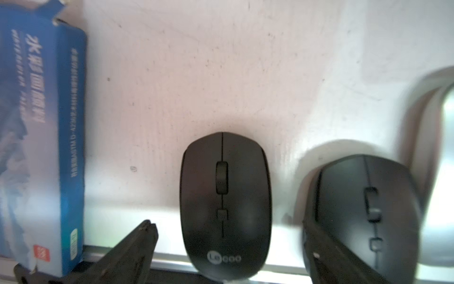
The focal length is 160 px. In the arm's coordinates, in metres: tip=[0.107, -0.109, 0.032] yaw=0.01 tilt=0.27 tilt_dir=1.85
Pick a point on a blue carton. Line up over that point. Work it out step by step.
Blue carton: at (42, 146)
Spot straight below the gripper: (227, 229)
Error right in the image ≈ -0.125 m
Error up in the image ≈ 0.043 m
Image right, in the arm's axes = (cos(yaw), sin(yaw)) = (cos(0.01), sin(0.01)) = (1.000, 0.010)
Image up, in the arm's axes = (-sin(yaw), cos(yaw)) = (-0.010, 1.000)
Move = error right × image right + error up × image up = -0.125 × (1.000, 0.010) + 0.043 × (-0.010, 1.000) = (-0.125, 0.042) m
Target = tip + move = (0.107, -0.109) + (-0.125, 0.042) = (-0.018, -0.067) m
Distance to move = √((-0.125)² + 0.042²) = 0.132 m
Lined up already (within 0.02 m)? 0.132 ≥ 0.02, so no
